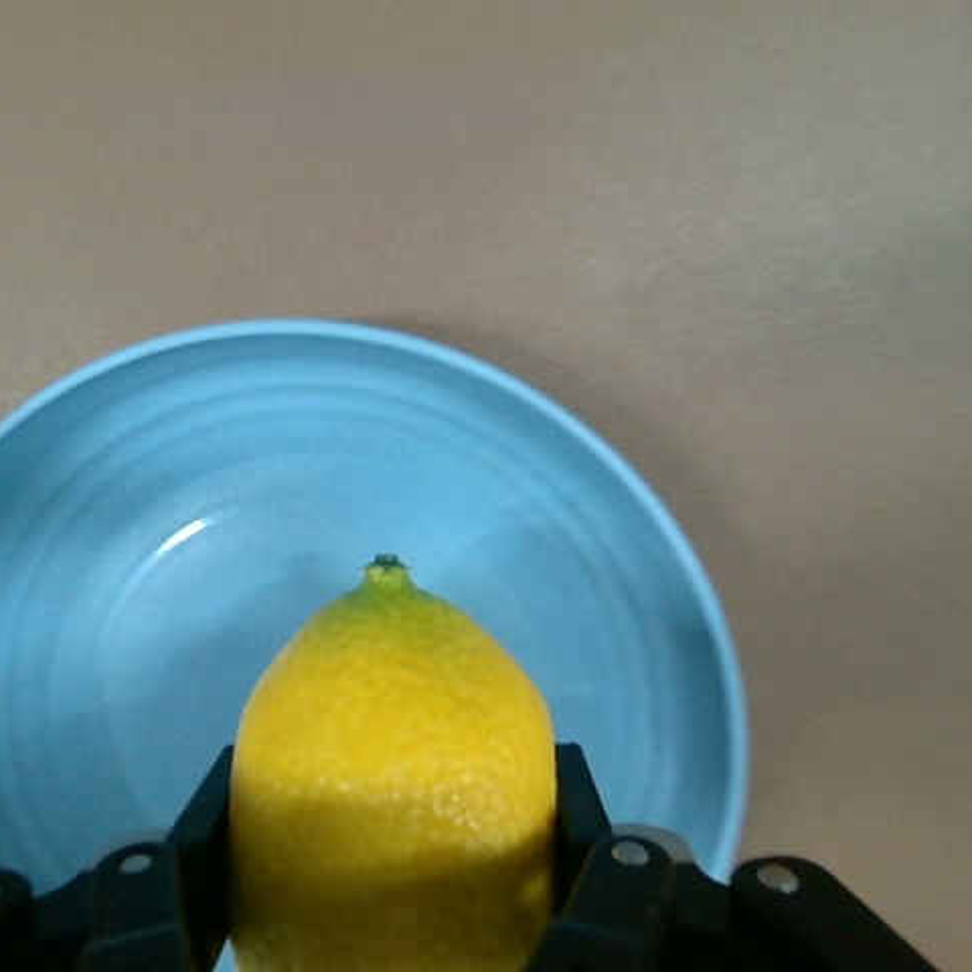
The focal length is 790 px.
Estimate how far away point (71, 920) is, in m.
0.106
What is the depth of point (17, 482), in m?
0.171
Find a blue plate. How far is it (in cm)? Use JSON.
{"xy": [100, 582], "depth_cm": 18.5}
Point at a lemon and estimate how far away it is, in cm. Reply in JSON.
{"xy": [393, 780], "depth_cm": 11.3}
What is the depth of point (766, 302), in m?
0.181
